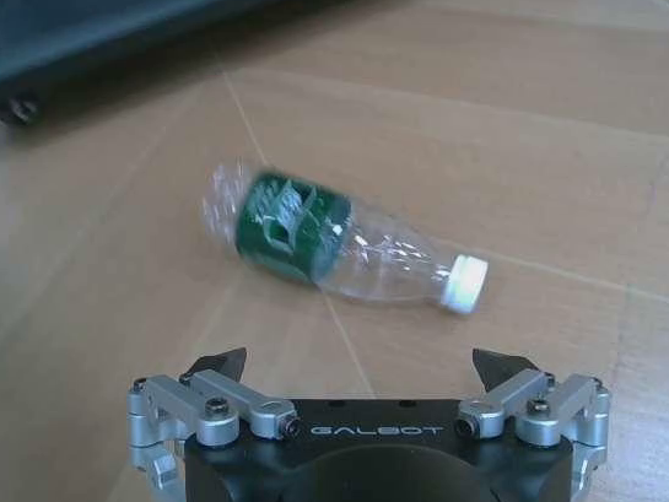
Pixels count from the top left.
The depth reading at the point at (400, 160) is 37 centimetres.
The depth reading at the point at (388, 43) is 46 centimetres.
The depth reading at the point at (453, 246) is 32 centimetres.
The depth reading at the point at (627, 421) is 25 centimetres.
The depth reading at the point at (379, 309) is 30 centimetres.
